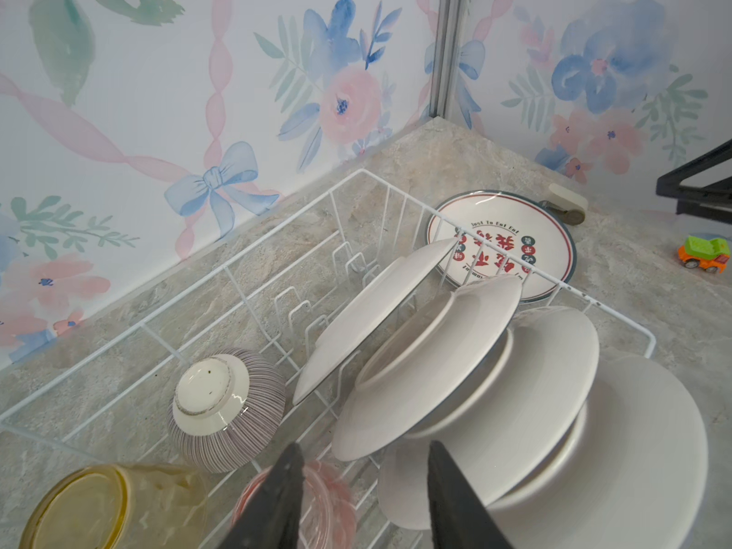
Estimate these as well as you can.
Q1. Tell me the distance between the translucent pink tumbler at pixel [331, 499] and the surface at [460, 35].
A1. 732 mm

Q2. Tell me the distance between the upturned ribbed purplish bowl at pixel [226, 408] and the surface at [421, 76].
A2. 664 mm

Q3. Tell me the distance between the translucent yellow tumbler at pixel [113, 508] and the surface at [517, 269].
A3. 459 mm

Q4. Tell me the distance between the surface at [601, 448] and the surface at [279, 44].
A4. 528 mm

